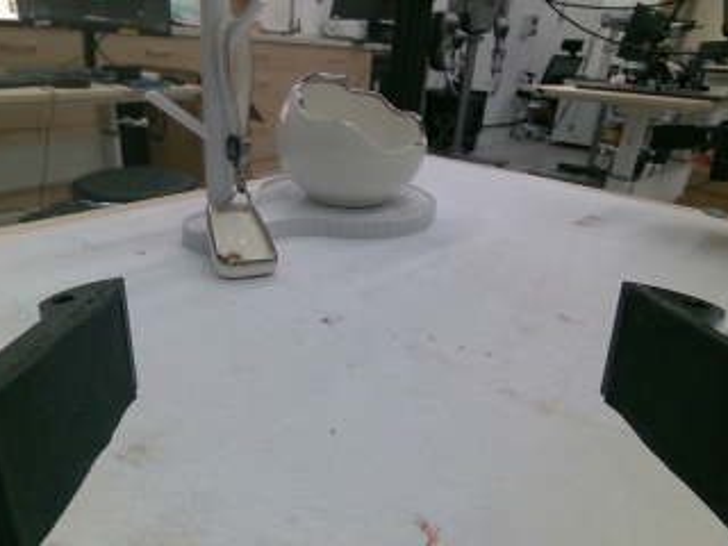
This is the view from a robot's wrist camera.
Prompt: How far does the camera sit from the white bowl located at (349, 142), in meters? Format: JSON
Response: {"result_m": 0.388}

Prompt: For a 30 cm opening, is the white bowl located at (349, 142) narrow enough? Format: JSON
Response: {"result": true}

